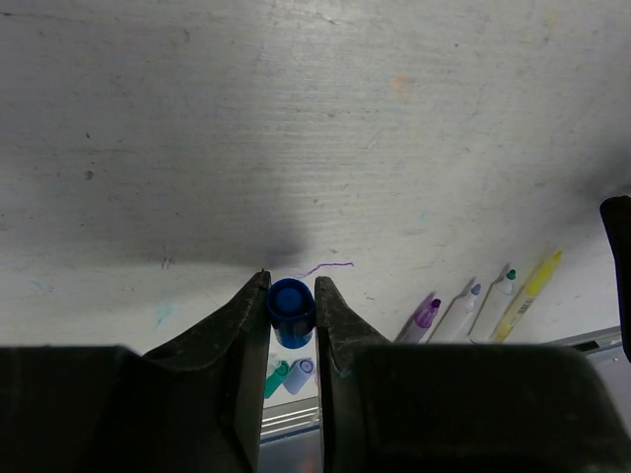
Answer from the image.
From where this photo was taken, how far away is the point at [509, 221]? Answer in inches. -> 7.3 inches.
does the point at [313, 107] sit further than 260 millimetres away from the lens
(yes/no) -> No.
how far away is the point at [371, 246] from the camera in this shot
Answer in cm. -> 16.8 centimetres.
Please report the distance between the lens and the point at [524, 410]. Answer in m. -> 0.031 metres.
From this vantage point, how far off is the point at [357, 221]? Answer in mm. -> 151 millimetres.
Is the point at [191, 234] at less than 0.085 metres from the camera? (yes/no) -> No.
